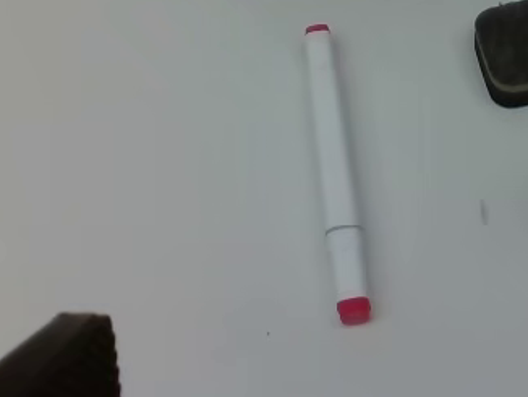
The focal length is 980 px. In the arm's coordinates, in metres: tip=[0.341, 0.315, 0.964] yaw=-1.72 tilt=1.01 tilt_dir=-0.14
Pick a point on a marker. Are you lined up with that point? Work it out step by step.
Marker: pixel (337, 175)
Going straight down, the gripper lands: below the picture
Error right in the picture ≈ -0.034 m
Error up in the picture ≈ 0.167 m
Picture right, in the arm's axes = (cos(yaw), sin(yaw)) = (cos(-1.72), sin(-1.72)) = (-0.149, -0.989)
Picture up, in the arm's axes = (-sin(yaw), cos(yaw)) = (0.989, -0.149)
Move = error right * picture right + error up * picture up = -0.034 * (-0.149, -0.989) + 0.167 * (0.989, -0.149) = (0.170, 0.009) m
New position = tip + move = (0.341, 0.315) + (0.170, 0.009) = (0.511, 0.324) m
Distance to move = sqrt(0.170^2 + 0.009^2) = 0.170 m
Lined up (within 0.02 m)? 0.170 >= 0.02, so no
